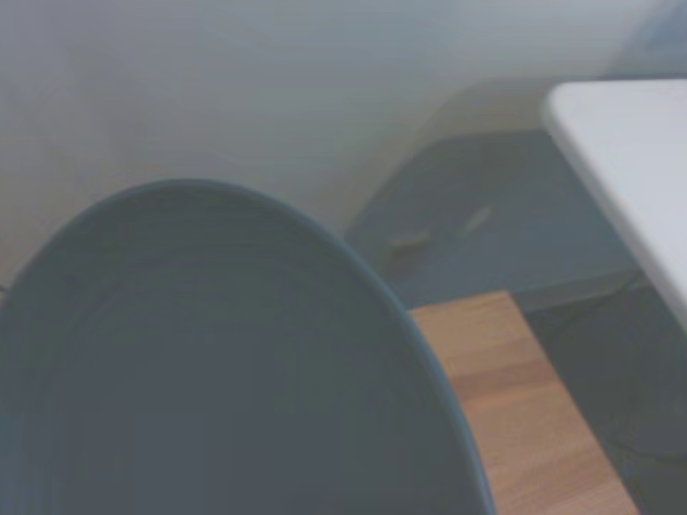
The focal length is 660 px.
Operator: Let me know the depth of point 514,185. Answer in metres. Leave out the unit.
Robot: 1.018
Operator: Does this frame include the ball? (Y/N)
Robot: N
